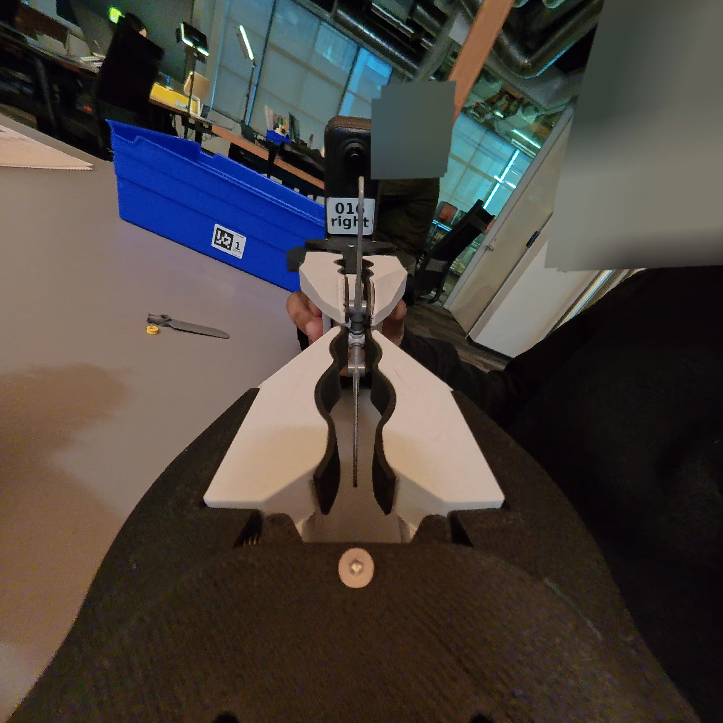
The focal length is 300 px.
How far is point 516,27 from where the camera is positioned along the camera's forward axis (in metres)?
2.927

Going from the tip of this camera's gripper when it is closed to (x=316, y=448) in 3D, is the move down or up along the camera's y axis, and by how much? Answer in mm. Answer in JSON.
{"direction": "down", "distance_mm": 36}

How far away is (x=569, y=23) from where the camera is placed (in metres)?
2.510

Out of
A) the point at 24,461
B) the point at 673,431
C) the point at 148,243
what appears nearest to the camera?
the point at 24,461

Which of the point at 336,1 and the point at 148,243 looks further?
the point at 336,1

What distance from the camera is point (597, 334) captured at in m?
0.272

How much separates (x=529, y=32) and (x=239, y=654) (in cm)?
451.7

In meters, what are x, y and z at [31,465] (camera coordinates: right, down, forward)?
(-0.151, 0.048, 0.139)

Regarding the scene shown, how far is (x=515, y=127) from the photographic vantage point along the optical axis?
4.755 metres

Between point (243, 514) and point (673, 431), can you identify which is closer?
point (243, 514)

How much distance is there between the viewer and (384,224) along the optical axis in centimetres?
183.1

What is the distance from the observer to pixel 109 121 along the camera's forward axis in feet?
1.070

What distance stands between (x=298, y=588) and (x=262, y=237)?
1.348ft

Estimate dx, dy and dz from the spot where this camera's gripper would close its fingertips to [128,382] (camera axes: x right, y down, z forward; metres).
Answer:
(-0.152, 0.028, 0.045)

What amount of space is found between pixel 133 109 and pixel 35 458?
2688mm

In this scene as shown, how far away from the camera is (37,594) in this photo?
109mm

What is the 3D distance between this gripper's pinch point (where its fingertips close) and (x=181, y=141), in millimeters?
511

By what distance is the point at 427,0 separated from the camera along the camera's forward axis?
3731mm

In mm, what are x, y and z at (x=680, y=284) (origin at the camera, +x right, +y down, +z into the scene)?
(238, -57, 226)

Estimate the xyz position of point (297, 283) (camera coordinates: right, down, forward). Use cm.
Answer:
(-8.9, -10.9, 42.3)

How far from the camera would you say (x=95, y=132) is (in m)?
1.693

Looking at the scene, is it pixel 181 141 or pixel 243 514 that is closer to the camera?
pixel 243 514

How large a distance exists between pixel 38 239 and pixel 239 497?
0.372m

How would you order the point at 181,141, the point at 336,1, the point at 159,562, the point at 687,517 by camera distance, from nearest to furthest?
the point at 159,562 < the point at 687,517 < the point at 181,141 < the point at 336,1

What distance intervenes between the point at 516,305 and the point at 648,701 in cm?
330.9

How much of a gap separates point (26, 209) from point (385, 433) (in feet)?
1.480

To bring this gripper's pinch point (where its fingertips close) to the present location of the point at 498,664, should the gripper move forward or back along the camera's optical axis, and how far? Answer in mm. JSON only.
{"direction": "back", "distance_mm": 112}
